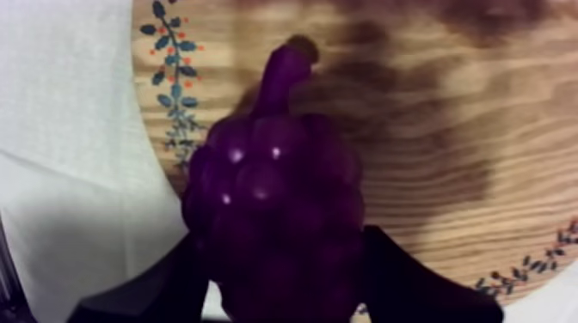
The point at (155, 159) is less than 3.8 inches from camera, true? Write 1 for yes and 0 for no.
0
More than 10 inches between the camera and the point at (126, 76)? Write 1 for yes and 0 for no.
0
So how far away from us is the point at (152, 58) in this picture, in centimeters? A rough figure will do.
13 centimeters
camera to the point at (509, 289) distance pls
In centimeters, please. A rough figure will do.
16 centimeters
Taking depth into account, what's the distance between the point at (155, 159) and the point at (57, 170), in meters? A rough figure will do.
0.08 meters
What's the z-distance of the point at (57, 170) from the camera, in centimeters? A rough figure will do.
17 centimeters
